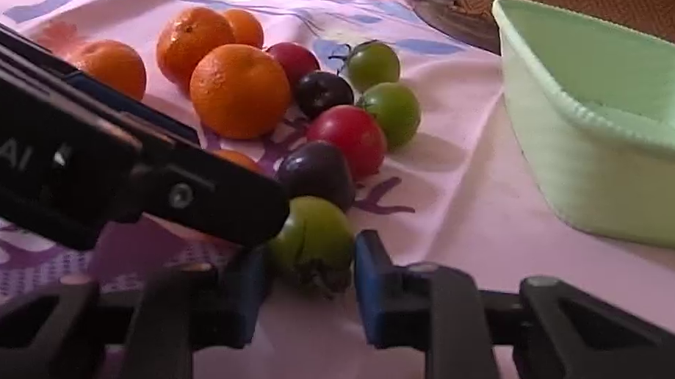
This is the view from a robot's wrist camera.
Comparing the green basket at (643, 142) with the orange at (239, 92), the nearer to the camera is the green basket.
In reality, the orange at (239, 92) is 4.0 cm wide.
